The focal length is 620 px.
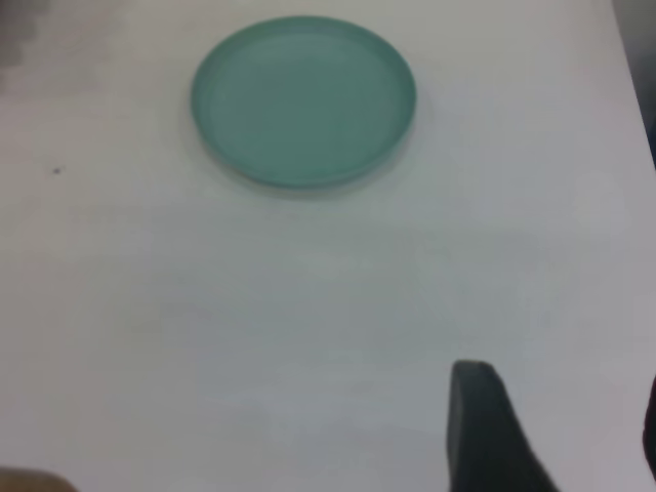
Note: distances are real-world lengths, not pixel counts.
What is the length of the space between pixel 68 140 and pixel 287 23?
0.236 metres

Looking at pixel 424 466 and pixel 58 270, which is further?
pixel 58 270

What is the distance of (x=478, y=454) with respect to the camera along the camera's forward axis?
9.0 cm

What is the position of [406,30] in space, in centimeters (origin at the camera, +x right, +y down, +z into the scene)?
(8.4, -22.3, 63.1)

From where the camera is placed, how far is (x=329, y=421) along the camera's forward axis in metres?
0.438

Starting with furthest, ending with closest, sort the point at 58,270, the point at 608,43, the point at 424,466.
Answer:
the point at 608,43, the point at 58,270, the point at 424,466

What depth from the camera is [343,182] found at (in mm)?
535

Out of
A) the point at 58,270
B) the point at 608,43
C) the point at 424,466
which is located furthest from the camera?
the point at 608,43

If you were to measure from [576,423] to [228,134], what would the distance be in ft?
1.186

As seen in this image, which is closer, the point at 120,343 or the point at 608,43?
the point at 120,343

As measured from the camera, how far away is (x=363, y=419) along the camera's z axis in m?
0.439

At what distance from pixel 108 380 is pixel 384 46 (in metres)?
0.386

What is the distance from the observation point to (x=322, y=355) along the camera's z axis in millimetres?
462

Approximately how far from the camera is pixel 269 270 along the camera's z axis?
49.7cm

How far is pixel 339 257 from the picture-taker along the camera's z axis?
502mm

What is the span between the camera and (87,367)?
458 mm

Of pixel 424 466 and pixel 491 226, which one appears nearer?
pixel 424 466

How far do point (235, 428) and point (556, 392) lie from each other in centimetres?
22.8

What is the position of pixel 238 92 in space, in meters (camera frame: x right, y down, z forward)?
(-0.078, -0.147, 0.578)

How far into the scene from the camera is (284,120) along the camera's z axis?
562 millimetres

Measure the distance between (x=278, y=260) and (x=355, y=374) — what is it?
11.2 centimetres

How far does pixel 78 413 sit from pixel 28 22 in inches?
16.44

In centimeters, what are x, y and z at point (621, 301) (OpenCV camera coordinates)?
(22.8, 3.9, 48.0)
